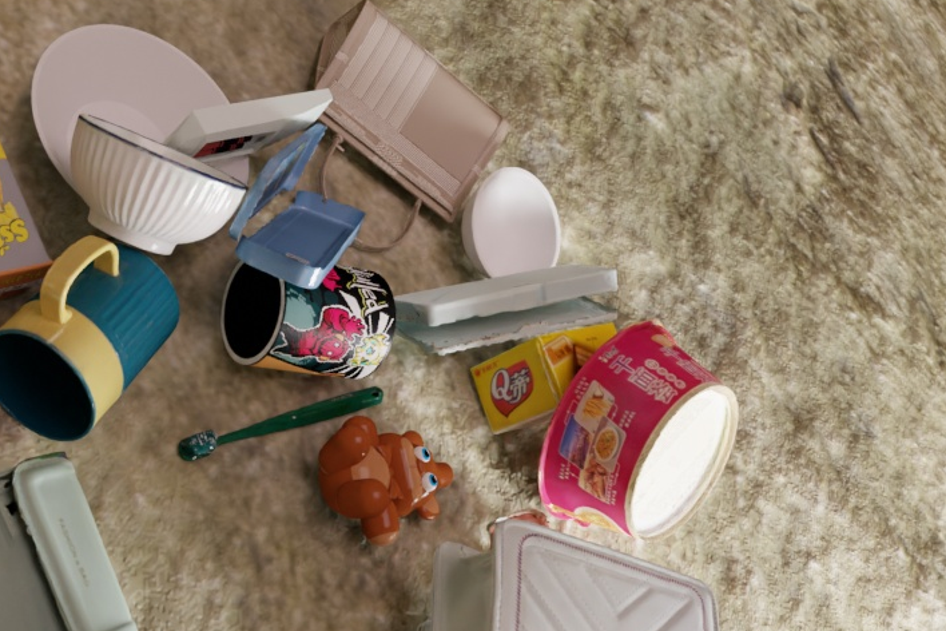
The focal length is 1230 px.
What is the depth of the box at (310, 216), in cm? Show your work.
Edge pixels: (325, 125), (237, 257)
Physical span ≈ 11.4 cm
Span in the image = √((325 − 237)² + (257 − 125)²) = 159 px
Depth = focal length × physical span ÷ span in the image = 1230 × 11.4 ÷ 159 = 88.2 cm
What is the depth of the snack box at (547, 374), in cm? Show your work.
Edge pixels: (475, 390), (616, 332)
Physical span ≈ 12.7 cm
Span in the image = √((616 − 475)² + (390 − 332)²) = 152 px
Depth = focal length × physical span ÷ span in the image = 1230 × 12.7 ÷ 152 = 102.8 cm
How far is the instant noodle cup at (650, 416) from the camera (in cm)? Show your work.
Edge pixels: (686, 351), (549, 515)
Physical span ≈ 16.9 cm
Span in the image = √((686 − 549)² + (515 − 351)²) = 214 px
Depth = focal length × physical span ÷ span in the image = 1230 × 16.9 ÷ 214 = 97.1 cm
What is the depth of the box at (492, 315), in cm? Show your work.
Edge pixels: (396, 328), (618, 287)
Physical span ≈ 18.6 cm
Span in the image = √((618 − 396)² + (328 − 287)²) = 226 px
Depth = focal length × physical span ÷ span in the image = 1230 × 18.6 ÷ 226 = 101.2 cm
